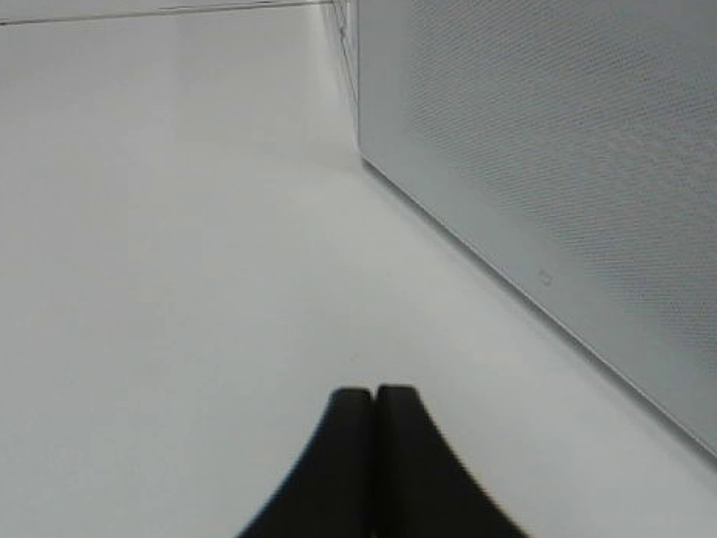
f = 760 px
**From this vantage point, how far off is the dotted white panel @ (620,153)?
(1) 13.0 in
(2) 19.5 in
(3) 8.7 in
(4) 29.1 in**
1

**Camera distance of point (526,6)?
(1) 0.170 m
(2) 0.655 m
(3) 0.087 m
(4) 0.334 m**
4

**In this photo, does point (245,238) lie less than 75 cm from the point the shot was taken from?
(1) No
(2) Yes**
2

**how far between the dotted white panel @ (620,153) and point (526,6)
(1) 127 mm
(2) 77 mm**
2

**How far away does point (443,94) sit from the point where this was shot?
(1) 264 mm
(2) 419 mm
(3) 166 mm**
2

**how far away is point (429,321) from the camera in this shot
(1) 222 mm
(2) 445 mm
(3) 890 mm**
2

